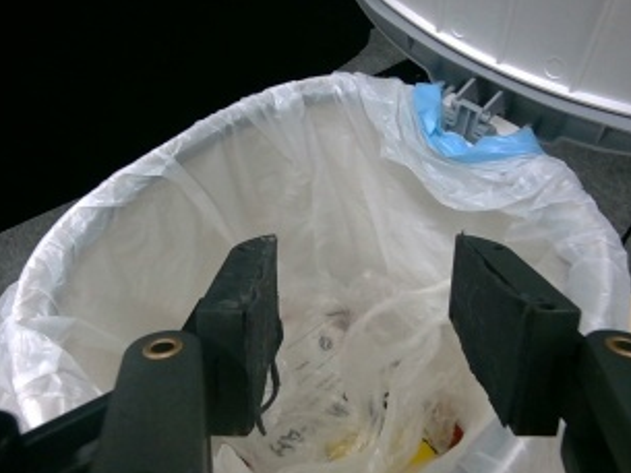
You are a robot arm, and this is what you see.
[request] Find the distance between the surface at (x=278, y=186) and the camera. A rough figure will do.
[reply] Roughly 27 cm
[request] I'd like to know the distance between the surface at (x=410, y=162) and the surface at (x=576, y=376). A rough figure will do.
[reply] Roughly 15 cm
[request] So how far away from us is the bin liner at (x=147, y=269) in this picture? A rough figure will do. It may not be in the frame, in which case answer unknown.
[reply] Roughly 23 cm
